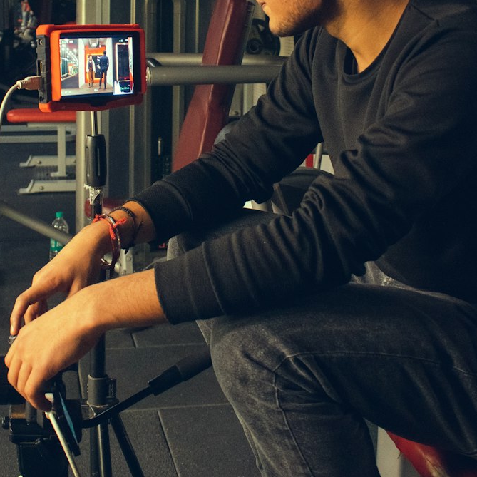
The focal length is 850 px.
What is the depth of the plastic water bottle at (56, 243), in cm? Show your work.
Edges: (59, 211), (53, 258)
True span: about 20.8 cm
Span in the image = sqrt((59 - 53)^2 + (258 - 211)^2) = 47 px
Distance = focal length * true span / span in the image = 850 * 20.8 / 47 = 376.2 cm
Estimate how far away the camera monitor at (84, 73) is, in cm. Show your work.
Edges: (38, 68), (146, 68)
True span: about 18.3 cm
Span in the image = 146 - 38 = 108 px
Distance = focal length * true span / span in the image = 850 * 18.3 / 108 = 144.0 cm
